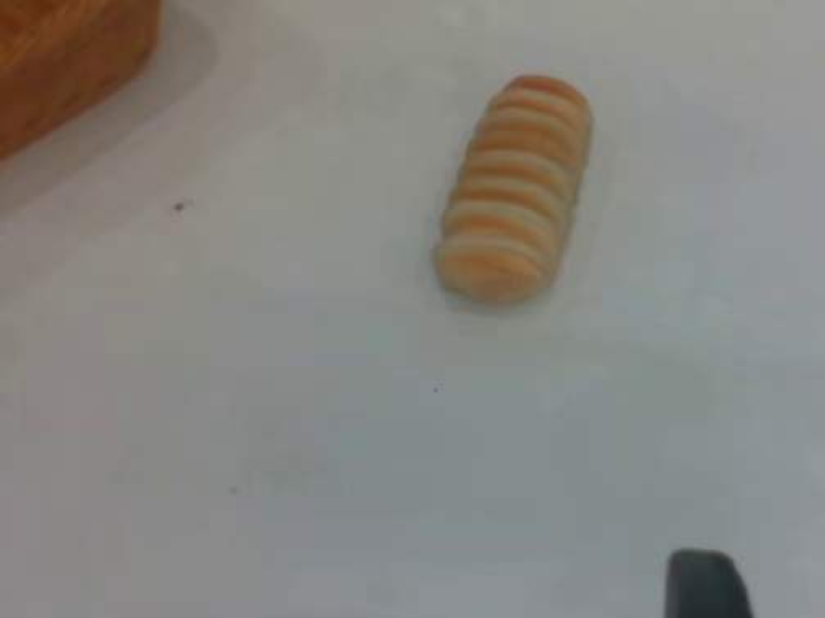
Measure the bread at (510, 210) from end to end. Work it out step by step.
Physical size ≈ 12.7 cm
Edge pixels: (483, 303), (550, 79)
Apparent size = √((550 - 483)² + (303 - 79)²) = 234 px
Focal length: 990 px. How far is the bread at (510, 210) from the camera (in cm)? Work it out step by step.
Depth = focal length · physical size / apparent size = 990 · 12.7 / 234 = 53.7 cm
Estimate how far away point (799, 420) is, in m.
0.486
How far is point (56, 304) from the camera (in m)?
0.497
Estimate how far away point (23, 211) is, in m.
0.526
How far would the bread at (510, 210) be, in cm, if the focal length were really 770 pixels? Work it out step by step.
Depth = focal length · physical size / apparent size = 770 · 12.7 / 234 = 41.8 cm
